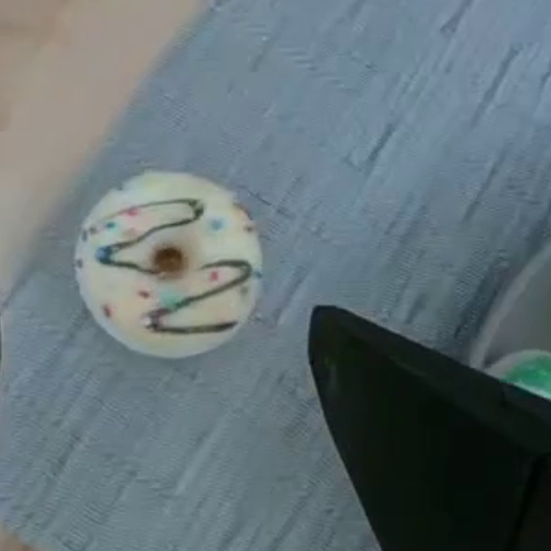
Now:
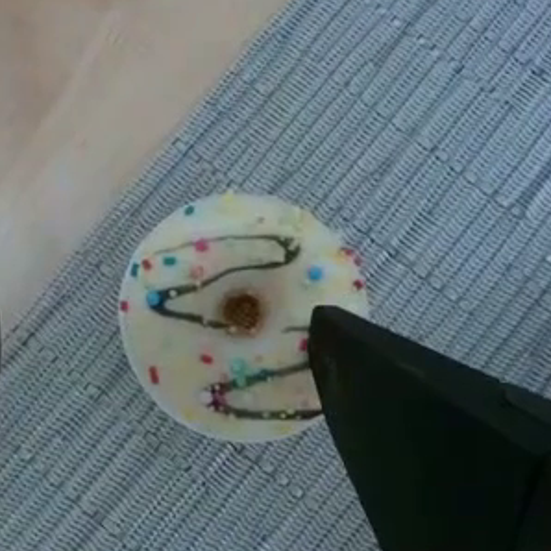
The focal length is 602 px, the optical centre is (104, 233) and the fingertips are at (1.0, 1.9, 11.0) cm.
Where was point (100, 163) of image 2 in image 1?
[50, 161]
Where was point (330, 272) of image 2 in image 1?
[227, 222]
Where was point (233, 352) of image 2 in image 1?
[164, 287]
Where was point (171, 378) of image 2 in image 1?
[119, 311]
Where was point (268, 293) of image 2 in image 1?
[186, 243]
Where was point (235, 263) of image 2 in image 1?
[159, 223]
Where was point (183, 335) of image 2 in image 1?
[126, 278]
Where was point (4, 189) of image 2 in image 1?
out of view
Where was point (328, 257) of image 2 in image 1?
[225, 211]
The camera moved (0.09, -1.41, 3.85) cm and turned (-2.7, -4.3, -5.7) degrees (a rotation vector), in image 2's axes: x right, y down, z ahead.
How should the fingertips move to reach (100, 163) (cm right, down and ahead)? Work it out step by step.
Match in image 1: (50, 161)
Lens distortion: small
Corrected for the turn = (50, 161) rotated by (2.7, 4.3, 5.7) degrees = (104, 130)
Disparity in y = 130 - 163 = -33 px
Pixels from centre = 130 - 233 = -103 px
Depth = (focal length × move down - pixels from centre × move ahead) / disparity = (602 × (-1.41) - (-103) × 3.85) / (-33) = (-848.82 - (-396.55)) / (-33) = -452.27 / (-33) = 13.7 cm
Right of the camera = (x - centre x) × depth / focal length = (100 - 104) × 13.7 / 602 = -0.1 cm
Down from the camera = (y - centre y) × depth / focal length = (163 - 233) × 13.7 / 602 = -1.6 cm
From the fingertips = (right, down, depth) - fingertips = (-0.1, -1.6, 13.7) - (1.0, 1.9, 11.0) = (-1.1, -3.5, 2.7) cm
Between the fingers? no
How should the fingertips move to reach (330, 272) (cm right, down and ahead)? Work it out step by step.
Match in image 1: (227, 222)
Lens distortion: small
Corrected for the turn = (227, 222) rotated by (2.7, 4.3, 5.7) degrees = (277, 208)
Disparity in y = 208 - 272 = -64 px
Pixels from centre = 208 - 233 = -25 px
Depth = (focal length × move down - pixels from centre × move ahead) / disparity = (602 × (-1.41) - (-25) × 3.85) / (-64) = (-848.82 - (-96.25)) / (-64) = -752.57 / (-64) = 11.8 cm
Right of the camera = (x - centre x) × depth / focal length = (330 - 104) × 11.8 / 602 = 4.4 cm
Down from the camera = (y - centre y) × depth / focal length = (272 - 233) × 11.8 / 602 = 0.8 cm
From the fingertips = (right, down, depth) - fingertips = (4.4, 0.8, 11.8) - (1.0, 1.9, 11.0) = (3.4, -1.1, 0.8) cm
Between the fingers? maybe
